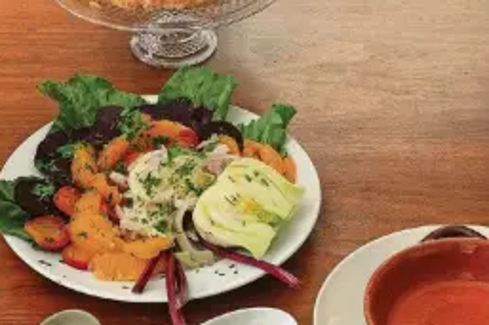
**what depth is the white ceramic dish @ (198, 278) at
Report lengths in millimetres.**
around 1544 millimetres

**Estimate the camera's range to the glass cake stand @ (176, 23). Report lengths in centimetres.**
around 186.0 centimetres

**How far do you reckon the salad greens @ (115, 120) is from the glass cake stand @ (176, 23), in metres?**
around 0.220 metres

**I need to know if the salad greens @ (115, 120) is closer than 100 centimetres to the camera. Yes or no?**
no

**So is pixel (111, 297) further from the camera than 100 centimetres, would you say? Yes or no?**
yes

